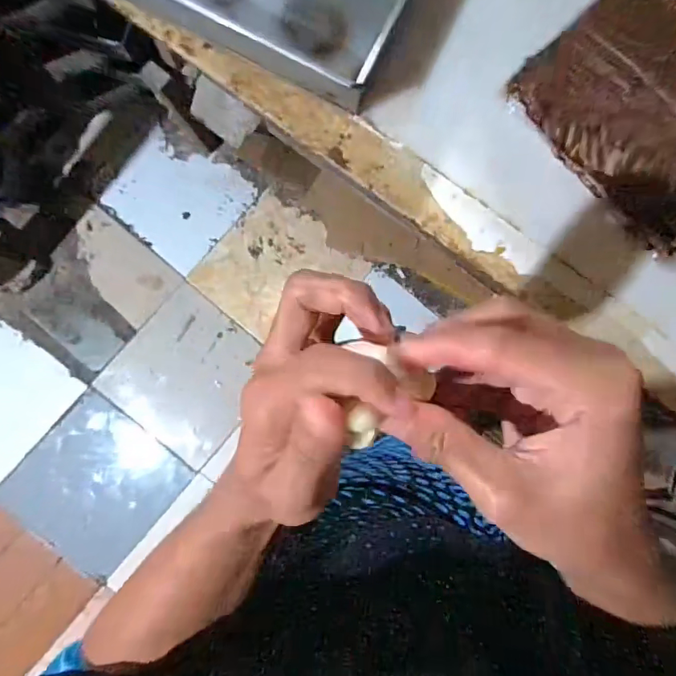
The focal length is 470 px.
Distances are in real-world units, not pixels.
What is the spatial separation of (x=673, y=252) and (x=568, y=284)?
0.378 feet

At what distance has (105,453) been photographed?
1.482 metres

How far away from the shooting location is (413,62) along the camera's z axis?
0.521 metres

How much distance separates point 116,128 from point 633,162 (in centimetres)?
136.6

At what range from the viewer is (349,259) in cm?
144.7

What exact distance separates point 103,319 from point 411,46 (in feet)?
4.102

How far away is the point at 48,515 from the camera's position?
4.786ft

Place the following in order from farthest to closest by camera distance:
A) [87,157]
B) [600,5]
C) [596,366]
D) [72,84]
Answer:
1. [87,157]
2. [72,84]
3. [600,5]
4. [596,366]

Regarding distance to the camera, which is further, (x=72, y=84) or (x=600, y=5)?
(x=72, y=84)

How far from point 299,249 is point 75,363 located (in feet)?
2.380

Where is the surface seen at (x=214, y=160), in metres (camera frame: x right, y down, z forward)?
(-0.362, -0.538, 1.443)

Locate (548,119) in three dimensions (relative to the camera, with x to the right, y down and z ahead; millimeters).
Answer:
(244, -253, 509)

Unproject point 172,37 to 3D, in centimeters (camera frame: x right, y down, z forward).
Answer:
(-17.8, -32.9, 52.4)

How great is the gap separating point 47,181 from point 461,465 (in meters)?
1.548

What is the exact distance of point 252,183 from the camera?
4.696 feet

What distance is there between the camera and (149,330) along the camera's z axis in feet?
4.875

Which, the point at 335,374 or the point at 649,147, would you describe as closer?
the point at 335,374

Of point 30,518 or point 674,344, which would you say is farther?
point 30,518

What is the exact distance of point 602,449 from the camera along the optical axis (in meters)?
0.169

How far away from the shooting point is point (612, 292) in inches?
20.46

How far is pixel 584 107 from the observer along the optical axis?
50.0 cm

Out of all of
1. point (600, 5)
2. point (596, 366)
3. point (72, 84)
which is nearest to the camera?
point (596, 366)

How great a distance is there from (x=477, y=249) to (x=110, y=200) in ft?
4.215
